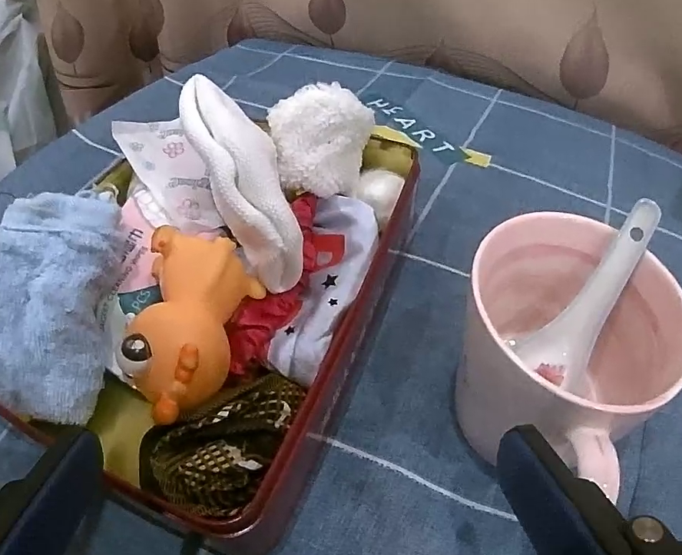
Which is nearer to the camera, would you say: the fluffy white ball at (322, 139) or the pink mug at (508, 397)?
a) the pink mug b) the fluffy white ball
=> a)
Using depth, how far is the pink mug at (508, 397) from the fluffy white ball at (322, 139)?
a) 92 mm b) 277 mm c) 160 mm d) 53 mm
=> c)
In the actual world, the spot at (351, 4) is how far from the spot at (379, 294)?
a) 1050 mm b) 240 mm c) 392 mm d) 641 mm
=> c)
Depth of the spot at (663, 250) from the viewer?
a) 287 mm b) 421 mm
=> a)
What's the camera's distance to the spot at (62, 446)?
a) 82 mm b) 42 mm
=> a)
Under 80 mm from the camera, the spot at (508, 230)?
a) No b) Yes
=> a)
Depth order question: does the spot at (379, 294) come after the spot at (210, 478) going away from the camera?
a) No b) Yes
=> b)
